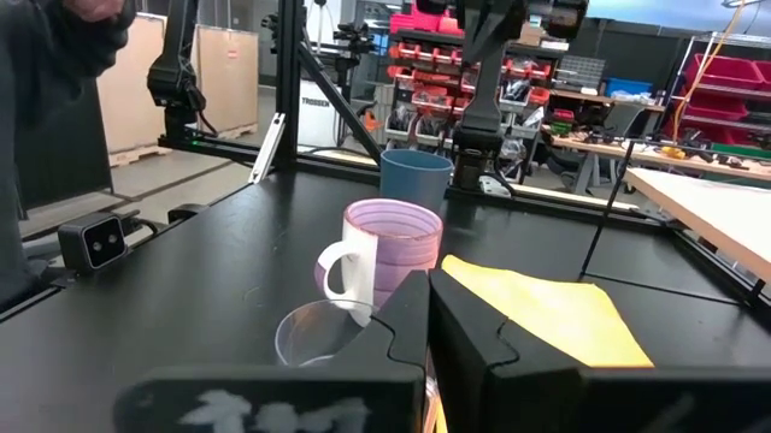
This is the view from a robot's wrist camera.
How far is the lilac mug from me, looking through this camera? 30.6cm
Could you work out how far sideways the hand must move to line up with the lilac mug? 1.1cm to the left
